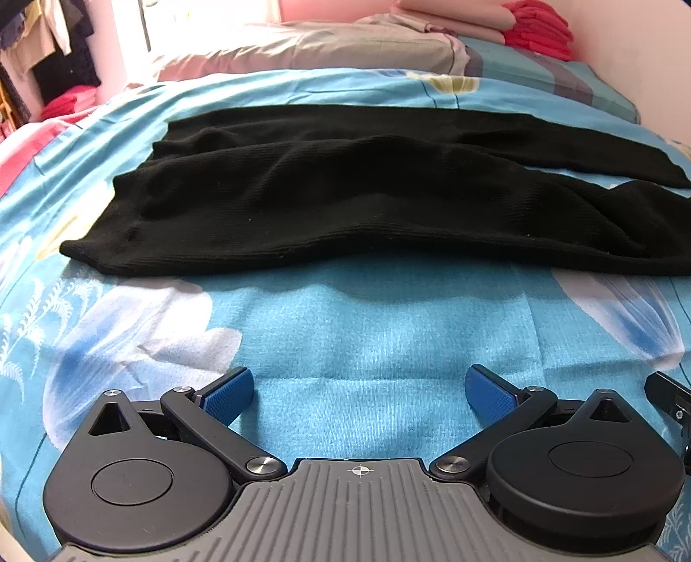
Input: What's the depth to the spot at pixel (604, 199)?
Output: 0.195 m
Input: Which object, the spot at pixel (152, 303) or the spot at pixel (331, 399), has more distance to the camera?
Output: the spot at pixel (152, 303)
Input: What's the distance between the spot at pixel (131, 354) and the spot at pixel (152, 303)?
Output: 0.038 m
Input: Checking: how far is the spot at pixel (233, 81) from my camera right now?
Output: 0.405 m
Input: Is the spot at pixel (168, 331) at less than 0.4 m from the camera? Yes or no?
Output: yes
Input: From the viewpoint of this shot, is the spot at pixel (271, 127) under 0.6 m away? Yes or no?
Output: yes
